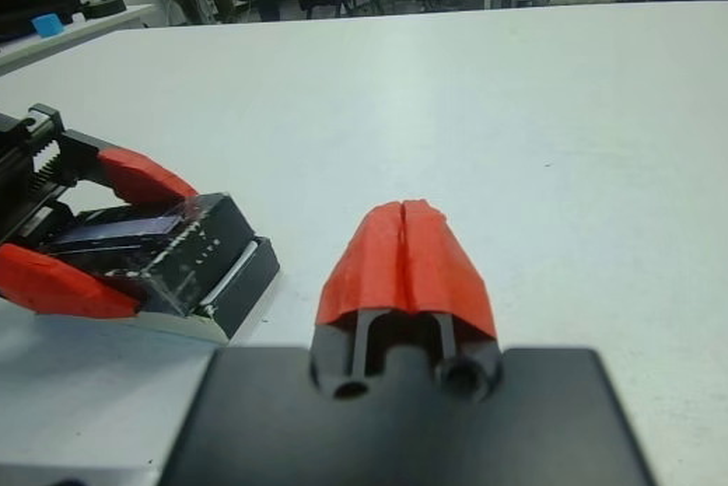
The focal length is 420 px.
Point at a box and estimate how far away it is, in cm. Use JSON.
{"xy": [226, 293], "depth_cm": 17.6}
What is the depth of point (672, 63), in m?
0.373
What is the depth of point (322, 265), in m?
0.211
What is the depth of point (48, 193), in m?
0.190
